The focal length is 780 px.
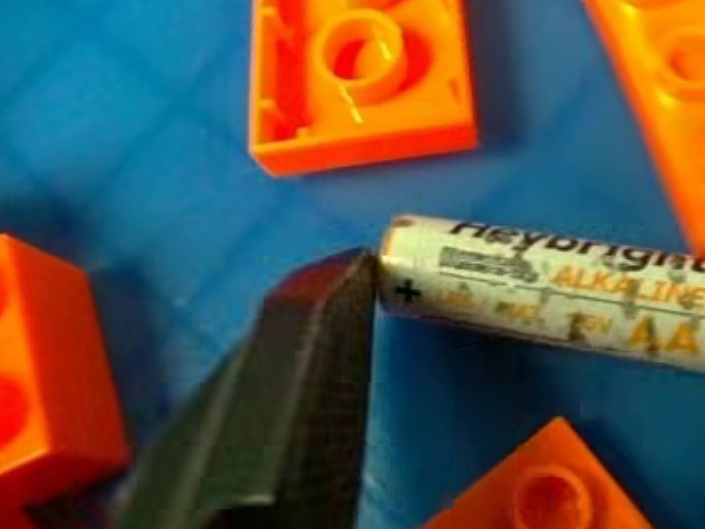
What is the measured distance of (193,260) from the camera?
0.394 ft

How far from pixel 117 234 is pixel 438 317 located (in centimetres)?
5.4

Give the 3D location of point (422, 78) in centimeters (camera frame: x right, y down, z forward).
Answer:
(1.0, -2.7, 11.2)

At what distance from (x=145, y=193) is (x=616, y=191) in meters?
0.071

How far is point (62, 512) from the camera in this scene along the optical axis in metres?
0.114

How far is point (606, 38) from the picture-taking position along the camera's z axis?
110mm

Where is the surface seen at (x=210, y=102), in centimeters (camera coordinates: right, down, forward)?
(-2.3, -2.6, 12.9)

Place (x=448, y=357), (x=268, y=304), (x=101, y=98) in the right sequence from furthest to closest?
1. (x=101, y=98)
2. (x=448, y=357)
3. (x=268, y=304)

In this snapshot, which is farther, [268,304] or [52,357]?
[52,357]

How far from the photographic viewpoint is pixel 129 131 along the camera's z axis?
130 mm

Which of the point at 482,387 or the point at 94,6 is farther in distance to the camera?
the point at 94,6

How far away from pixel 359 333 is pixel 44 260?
0.163 ft

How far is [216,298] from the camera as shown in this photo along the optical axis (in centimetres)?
11.8

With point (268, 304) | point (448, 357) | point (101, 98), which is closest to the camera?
point (268, 304)

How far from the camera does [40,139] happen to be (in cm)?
13.5

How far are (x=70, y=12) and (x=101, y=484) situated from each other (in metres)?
0.081

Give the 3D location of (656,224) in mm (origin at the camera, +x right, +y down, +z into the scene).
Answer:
(42, -5, 104)

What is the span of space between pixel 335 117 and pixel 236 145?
19 millimetres

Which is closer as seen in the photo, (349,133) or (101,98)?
(349,133)

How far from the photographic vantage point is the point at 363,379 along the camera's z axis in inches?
3.81

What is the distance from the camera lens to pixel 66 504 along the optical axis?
0.114 meters

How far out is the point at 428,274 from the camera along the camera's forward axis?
100mm

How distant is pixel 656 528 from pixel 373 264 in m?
0.048
